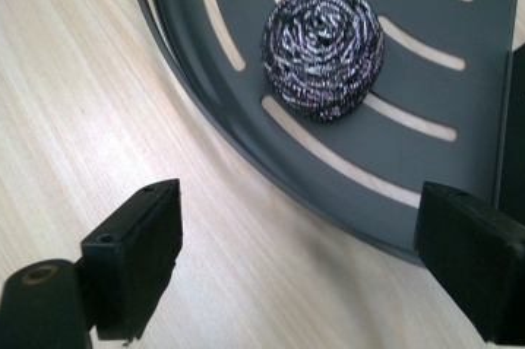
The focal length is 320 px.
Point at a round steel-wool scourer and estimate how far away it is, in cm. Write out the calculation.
Pixel: (322, 40)
Edge pixels: (262, 59), (382, 59)
Apparent size = 382 − 262 = 120 px
Physical size ≈ 5.7 cm
Distance from the camera = focal length × physical size / apparent size = 320 × 5.7 / 120 = 15.2 cm
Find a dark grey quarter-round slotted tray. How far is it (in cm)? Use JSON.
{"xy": [458, 97], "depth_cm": 17.5}
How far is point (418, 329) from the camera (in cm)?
16.6
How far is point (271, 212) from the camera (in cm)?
17.8
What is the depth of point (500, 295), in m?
0.066
